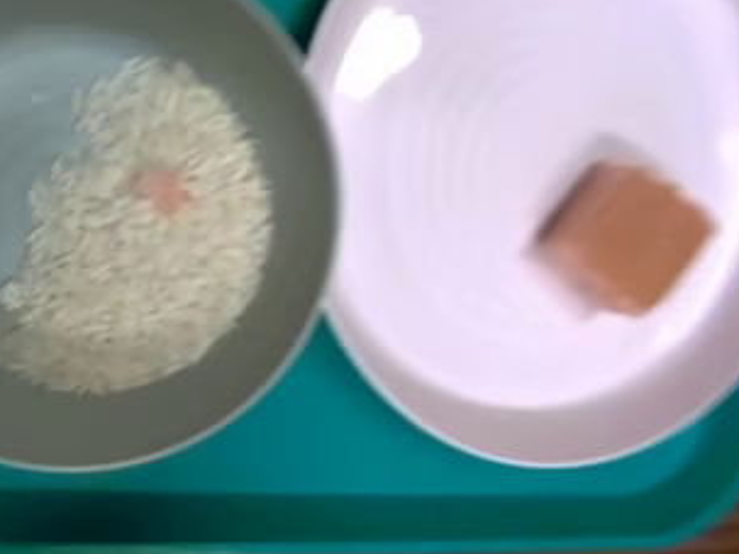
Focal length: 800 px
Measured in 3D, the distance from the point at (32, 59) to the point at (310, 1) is 3.2 inches.
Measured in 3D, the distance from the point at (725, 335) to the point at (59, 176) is 8.7 inches.
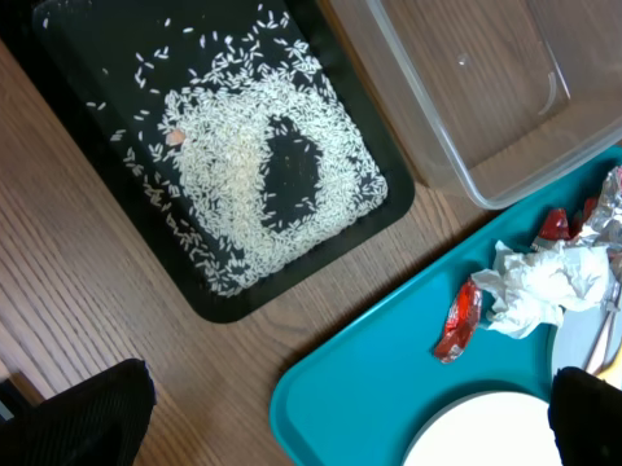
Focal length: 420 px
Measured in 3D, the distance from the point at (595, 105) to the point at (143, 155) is 14.3 inches.
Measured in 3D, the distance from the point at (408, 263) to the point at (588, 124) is 7.2 inches.
